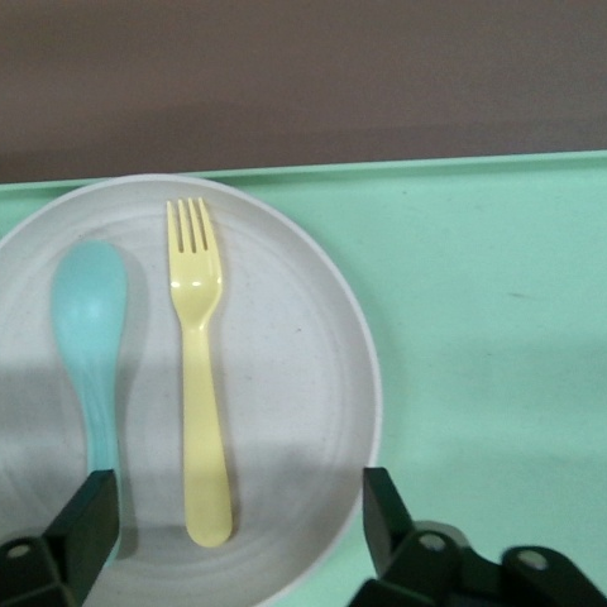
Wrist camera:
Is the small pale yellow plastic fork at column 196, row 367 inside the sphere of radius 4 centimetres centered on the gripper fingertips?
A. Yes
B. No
B. No

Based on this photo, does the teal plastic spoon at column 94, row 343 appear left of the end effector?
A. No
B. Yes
B. Yes

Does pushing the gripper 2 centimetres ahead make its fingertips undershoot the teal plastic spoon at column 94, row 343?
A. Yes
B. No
A. Yes

